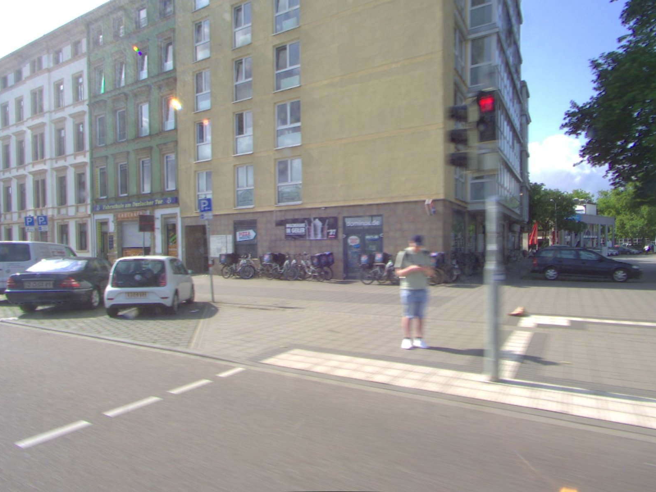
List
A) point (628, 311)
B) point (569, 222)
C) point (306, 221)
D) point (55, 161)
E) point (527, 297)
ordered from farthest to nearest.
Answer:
point (569, 222)
point (55, 161)
point (306, 221)
point (527, 297)
point (628, 311)

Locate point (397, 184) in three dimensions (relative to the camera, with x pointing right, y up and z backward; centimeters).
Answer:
(293, 248, -1696)

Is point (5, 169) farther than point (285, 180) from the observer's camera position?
Yes

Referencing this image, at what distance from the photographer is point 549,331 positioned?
7.79 meters

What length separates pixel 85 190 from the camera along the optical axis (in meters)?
29.2

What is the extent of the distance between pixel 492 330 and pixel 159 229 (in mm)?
22347

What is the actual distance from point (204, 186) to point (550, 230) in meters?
65.6

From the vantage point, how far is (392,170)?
17.0 metres

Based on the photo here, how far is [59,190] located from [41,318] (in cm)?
2652

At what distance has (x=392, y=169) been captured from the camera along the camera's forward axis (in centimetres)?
1707

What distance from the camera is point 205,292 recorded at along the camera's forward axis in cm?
1568

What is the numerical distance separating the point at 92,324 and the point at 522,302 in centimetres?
1088

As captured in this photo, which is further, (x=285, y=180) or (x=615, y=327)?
(x=285, y=180)

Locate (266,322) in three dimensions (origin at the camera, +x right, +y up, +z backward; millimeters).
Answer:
(-1392, -1660, -9072)

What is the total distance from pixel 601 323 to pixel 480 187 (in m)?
12.2

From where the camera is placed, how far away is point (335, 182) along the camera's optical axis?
18472 millimetres

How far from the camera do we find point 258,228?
21.0m

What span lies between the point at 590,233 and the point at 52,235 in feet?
283

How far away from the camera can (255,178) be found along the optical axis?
20.9 meters

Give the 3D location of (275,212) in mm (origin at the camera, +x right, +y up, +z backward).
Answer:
(-2643, 1632, -20373)

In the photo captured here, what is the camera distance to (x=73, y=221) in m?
30.2

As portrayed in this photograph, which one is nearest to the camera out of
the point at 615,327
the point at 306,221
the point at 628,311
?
the point at 615,327

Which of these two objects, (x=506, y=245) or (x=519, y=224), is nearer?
(x=506, y=245)
